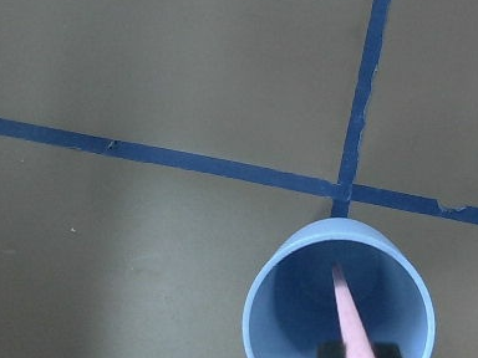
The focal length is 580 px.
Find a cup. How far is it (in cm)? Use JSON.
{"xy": [382, 270], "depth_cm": 32.5}
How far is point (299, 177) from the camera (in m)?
0.338
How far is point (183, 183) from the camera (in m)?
0.342
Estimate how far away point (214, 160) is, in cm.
34.0
